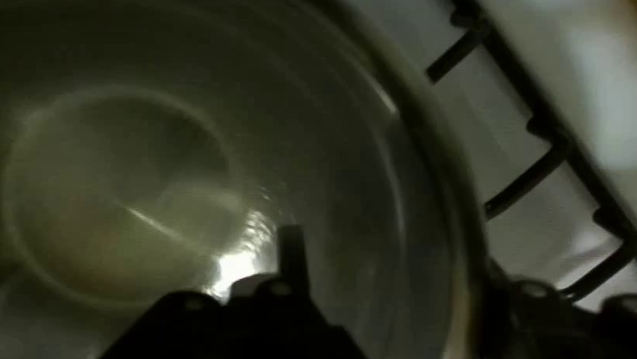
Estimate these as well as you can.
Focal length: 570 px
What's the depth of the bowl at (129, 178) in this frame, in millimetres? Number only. 193
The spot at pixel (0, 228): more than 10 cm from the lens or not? yes
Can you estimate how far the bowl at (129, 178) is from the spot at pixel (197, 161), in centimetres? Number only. 2.5
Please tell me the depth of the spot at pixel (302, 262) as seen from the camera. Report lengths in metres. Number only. 0.141
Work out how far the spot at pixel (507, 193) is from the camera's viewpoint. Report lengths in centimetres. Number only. 23.3
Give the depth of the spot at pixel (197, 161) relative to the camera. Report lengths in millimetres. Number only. 195
